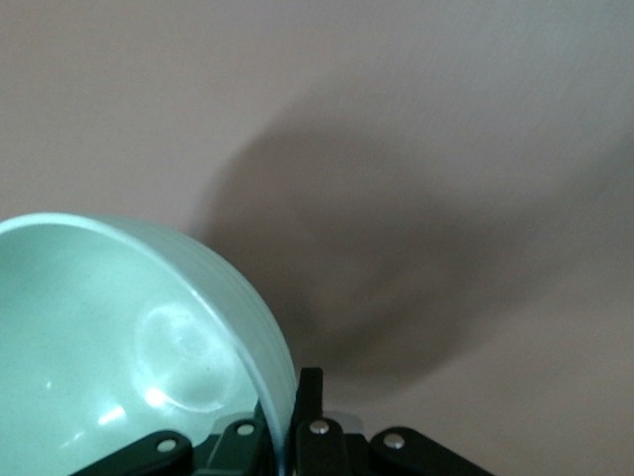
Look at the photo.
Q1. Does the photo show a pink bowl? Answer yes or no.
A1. No

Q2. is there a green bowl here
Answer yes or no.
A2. Yes

